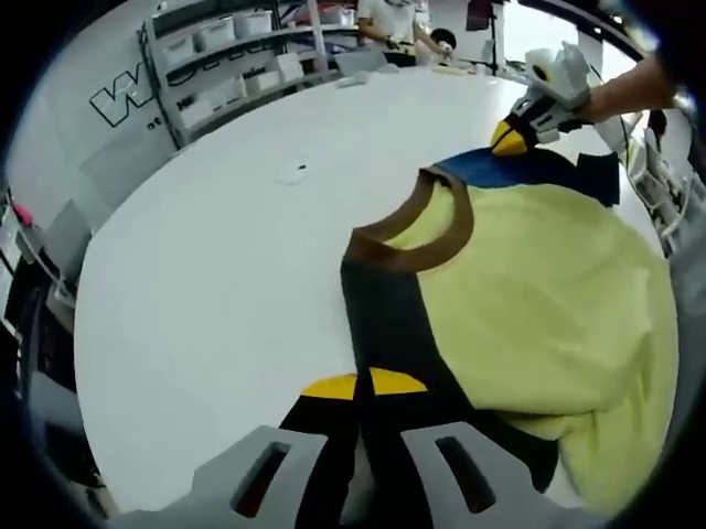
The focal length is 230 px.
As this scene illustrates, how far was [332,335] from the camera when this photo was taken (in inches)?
5.68

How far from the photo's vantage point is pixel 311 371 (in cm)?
13.0

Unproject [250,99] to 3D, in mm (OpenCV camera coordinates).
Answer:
(-906, -1402, 1478)

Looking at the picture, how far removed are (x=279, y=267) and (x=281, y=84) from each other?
2.279 metres

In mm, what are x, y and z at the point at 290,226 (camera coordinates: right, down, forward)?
(-63, -36, 212)

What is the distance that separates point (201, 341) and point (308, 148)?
0.979 ft

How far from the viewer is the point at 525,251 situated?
157 mm

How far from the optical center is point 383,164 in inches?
10.31

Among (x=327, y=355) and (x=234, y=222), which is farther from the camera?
(x=234, y=222)

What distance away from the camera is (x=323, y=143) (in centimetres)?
32.5

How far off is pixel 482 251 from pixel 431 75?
1.179m

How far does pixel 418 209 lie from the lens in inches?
7.61

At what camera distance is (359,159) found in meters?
0.278

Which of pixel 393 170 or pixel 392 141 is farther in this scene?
pixel 392 141

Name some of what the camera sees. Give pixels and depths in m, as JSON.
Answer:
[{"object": "brown collar", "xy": [425, 237], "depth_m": 0.175}, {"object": "yellow T-shirt", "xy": [552, 287], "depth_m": 0.132}, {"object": "white table", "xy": [221, 298], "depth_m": 0.171}]

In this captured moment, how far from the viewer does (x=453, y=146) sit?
28.5cm

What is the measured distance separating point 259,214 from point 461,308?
21.1cm

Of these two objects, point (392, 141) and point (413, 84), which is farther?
point (413, 84)
